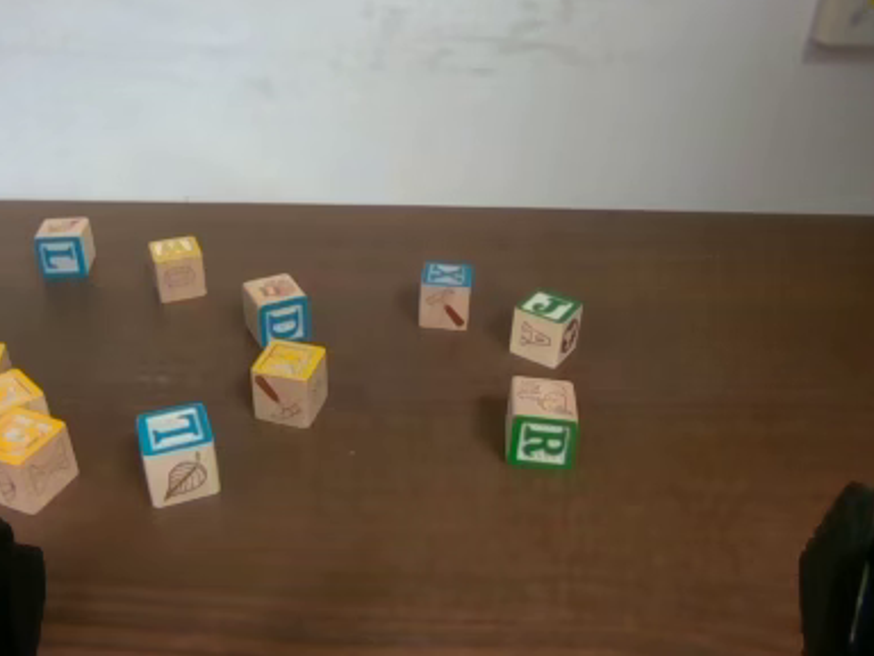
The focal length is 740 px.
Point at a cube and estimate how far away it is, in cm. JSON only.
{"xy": [174, 431], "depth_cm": 32.4}
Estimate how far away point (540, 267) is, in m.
0.536
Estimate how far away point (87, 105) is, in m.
0.588
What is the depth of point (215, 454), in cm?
32.5
